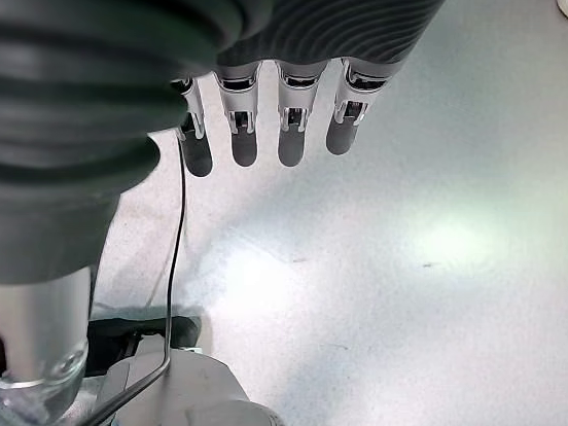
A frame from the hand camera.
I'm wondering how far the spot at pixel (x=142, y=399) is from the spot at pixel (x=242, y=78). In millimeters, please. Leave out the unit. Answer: 212
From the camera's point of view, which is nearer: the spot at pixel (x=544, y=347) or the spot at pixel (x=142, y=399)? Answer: spot at pixel (x=142, y=399)
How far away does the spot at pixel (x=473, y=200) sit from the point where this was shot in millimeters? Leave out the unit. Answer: 711
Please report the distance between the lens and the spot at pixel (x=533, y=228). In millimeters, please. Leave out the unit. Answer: 754
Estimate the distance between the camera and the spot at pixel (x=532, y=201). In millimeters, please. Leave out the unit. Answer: 763
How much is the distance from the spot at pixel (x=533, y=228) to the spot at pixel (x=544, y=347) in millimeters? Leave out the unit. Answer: 258
